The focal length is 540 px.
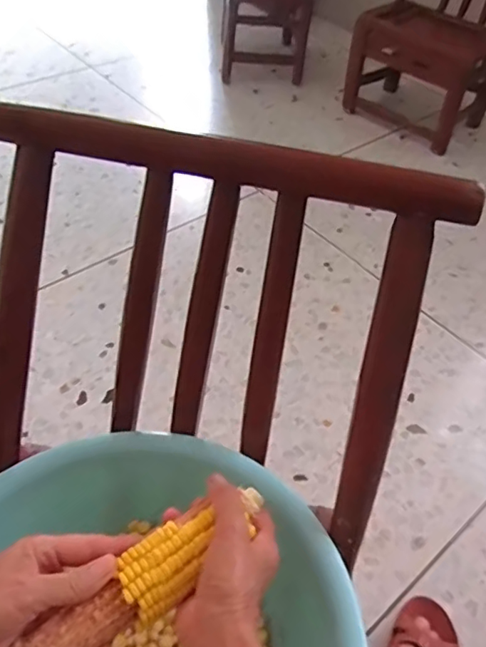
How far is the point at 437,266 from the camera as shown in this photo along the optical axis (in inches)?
52.82

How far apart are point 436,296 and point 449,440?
1.467 feet

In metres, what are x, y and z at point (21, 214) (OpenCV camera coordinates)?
(-0.187, -0.092, 0.460)

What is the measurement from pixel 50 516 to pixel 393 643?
19.91 inches

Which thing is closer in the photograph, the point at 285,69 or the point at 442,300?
the point at 442,300

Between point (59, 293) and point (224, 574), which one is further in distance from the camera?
point (59, 293)

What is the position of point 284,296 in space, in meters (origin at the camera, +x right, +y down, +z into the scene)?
(0.036, -0.024, 0.465)

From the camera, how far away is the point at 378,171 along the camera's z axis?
15.49 inches

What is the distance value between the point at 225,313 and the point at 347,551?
0.697m

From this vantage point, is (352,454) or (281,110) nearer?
(352,454)

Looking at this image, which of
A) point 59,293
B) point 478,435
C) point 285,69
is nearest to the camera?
point 478,435

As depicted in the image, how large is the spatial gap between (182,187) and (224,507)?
0.555 metres

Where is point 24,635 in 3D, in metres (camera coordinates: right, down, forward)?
(-0.146, 0.209, 0.379)

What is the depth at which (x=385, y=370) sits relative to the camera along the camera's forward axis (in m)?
0.433

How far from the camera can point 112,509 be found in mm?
537

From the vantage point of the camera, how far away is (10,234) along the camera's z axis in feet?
1.553

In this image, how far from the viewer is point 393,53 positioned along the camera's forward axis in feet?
5.182

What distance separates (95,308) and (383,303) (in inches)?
32.64

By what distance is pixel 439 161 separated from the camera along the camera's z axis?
1577 mm

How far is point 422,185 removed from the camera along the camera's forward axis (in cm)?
38.3

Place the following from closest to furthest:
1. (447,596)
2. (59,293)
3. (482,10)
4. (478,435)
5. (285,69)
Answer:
(447,596) < (478,435) < (59,293) < (482,10) < (285,69)

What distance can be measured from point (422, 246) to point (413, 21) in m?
1.543

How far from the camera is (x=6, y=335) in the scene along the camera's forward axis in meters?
0.481
